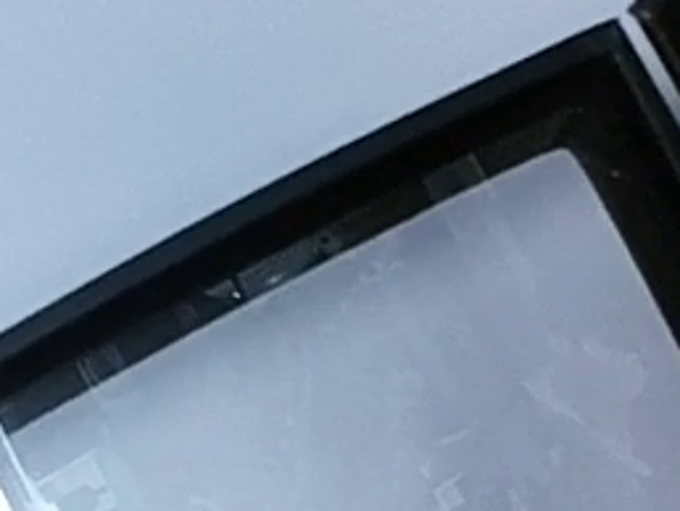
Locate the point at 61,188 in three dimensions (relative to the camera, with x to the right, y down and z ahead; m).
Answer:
(-0.071, -0.018, 0.219)

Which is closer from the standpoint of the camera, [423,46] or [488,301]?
[488,301]

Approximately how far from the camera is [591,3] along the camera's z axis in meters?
0.237

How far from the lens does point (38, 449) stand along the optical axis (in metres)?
0.193

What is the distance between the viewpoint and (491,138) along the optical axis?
0.635 ft

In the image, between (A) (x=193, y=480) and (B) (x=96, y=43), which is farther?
(B) (x=96, y=43)

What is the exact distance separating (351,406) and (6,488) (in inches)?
3.26

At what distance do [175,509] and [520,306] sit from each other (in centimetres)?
9.2

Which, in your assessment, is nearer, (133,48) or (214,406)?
(214,406)

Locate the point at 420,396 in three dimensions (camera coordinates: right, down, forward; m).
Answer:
(0.018, 0.032, 0.198)

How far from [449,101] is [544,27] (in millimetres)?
66

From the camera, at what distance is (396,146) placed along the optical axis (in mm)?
185

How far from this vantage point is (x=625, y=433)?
19.9cm

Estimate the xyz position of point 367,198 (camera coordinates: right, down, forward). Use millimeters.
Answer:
(6, -12, 193)

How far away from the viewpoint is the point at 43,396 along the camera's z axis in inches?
7.60

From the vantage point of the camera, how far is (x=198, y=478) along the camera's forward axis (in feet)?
0.634

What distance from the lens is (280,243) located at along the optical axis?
0.191 meters

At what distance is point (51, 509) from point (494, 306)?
0.113 meters

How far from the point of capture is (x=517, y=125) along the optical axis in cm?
19.4

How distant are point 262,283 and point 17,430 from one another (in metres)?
0.067
